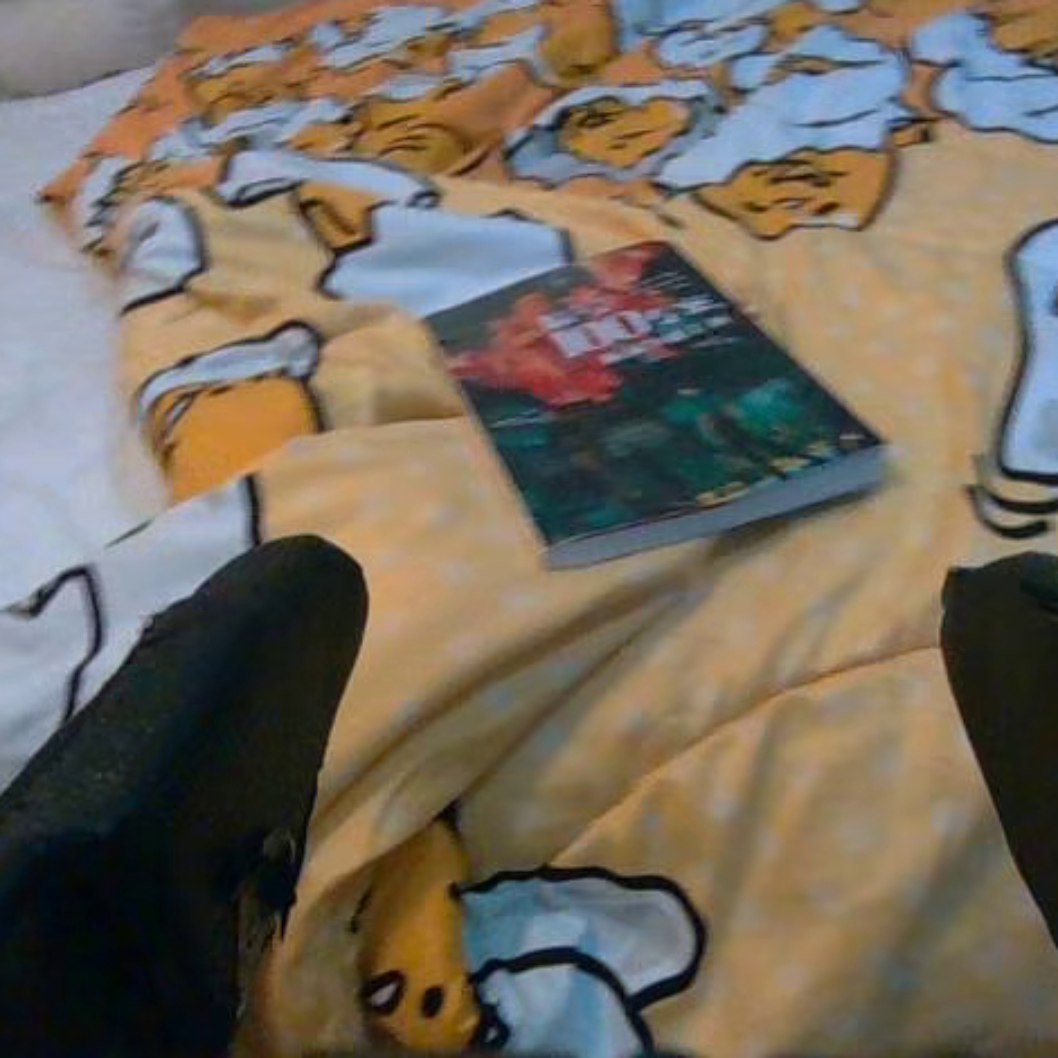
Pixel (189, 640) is 19.2 centimetres above the bed.
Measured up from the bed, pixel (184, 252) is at 4.7 centimetres.
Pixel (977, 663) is 15.7 centimetres above the bed.
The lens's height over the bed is 24.2 centimetres.
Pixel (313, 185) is 4.6 centimetres above the bed.
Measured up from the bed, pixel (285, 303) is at 2.6 centimetres.
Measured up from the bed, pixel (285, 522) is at 2.2 centimetres.
